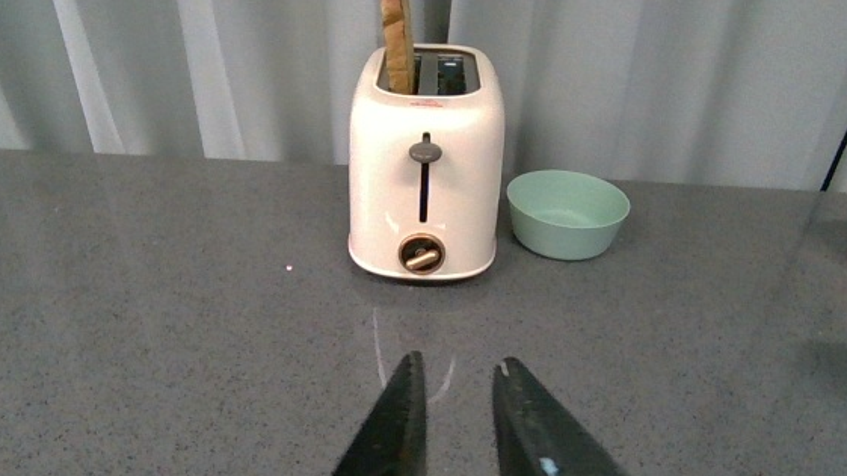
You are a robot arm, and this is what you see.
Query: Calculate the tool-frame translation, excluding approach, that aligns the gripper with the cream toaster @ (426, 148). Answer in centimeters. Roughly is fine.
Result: Move 1 cm to the right and 9 cm down.
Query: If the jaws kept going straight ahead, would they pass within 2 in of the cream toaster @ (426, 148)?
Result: Nope
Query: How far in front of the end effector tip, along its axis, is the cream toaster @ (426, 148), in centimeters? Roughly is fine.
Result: Estimated 34 cm.
